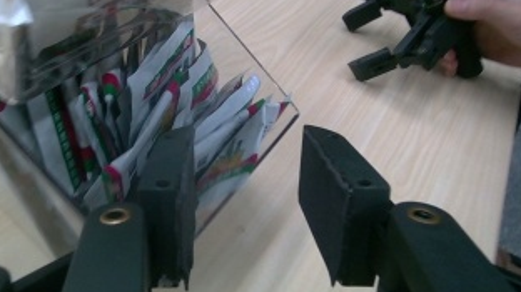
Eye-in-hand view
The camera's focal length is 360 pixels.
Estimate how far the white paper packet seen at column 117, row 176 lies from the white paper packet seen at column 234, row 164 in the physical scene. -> roughly 5.3 centimetres
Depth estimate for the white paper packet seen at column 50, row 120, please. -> roughly 16.1 centimetres
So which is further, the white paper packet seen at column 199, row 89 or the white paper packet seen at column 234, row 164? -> the white paper packet seen at column 199, row 89
